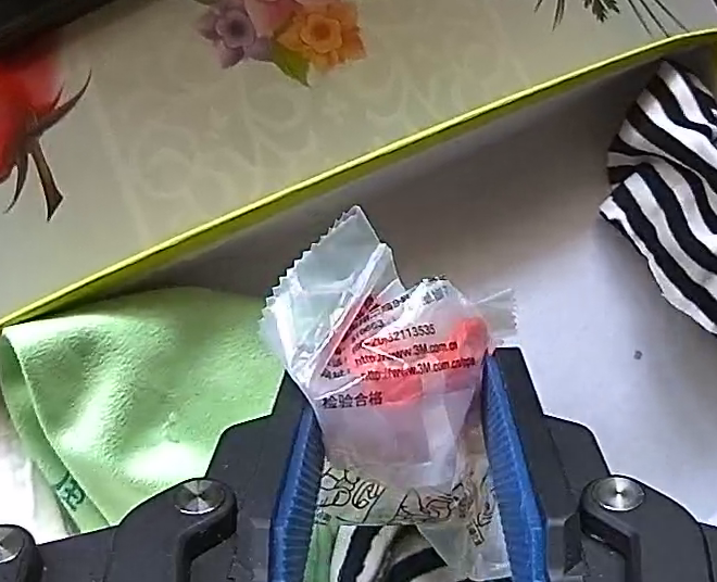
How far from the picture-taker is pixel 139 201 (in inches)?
6.35

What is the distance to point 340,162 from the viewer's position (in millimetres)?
175

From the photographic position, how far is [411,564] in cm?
14.8

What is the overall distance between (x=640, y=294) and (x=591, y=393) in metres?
0.034

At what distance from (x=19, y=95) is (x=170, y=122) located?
0.043 meters

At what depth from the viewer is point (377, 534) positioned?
0.490 feet

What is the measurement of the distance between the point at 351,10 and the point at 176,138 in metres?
0.063

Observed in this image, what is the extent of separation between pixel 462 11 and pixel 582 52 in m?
0.044

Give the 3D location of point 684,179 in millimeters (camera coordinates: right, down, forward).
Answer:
(90, -29, 167)

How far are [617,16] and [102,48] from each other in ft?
0.549

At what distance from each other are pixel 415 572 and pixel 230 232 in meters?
0.088

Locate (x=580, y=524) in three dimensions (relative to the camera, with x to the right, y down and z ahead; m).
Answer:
(0.028, 0.031, 0.079)

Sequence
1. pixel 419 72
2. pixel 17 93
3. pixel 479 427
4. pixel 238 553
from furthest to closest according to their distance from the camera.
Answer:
pixel 419 72, pixel 17 93, pixel 479 427, pixel 238 553

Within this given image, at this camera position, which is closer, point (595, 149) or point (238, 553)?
point (238, 553)

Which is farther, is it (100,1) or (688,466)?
(688,466)

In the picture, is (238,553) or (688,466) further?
(688,466)

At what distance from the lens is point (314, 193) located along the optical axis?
0.461 ft

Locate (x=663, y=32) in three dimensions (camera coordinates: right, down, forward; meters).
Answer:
(0.109, -0.090, 0.208)

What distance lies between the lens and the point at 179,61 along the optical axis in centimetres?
16.6

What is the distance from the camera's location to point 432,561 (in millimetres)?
149

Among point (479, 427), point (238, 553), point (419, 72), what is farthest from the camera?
point (419, 72)

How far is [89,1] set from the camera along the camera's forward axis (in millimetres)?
156

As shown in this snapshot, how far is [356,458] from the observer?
11.2 cm
